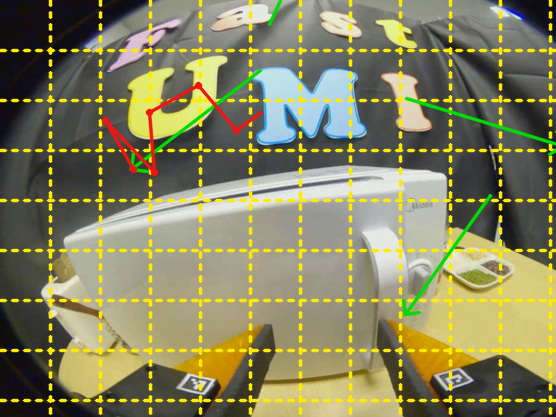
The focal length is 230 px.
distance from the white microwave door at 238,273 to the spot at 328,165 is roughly 540 mm
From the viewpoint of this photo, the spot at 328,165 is 628 mm away.
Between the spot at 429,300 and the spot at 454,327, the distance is 116 mm.
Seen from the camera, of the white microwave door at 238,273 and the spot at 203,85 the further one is the spot at 203,85.
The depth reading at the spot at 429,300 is 200 mm.
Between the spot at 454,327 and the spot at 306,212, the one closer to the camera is the spot at 306,212.
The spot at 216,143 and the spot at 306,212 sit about 531 mm from each other.
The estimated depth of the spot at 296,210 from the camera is 145 mm.
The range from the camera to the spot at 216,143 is 590 mm.
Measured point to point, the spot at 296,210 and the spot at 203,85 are 667 mm apart.
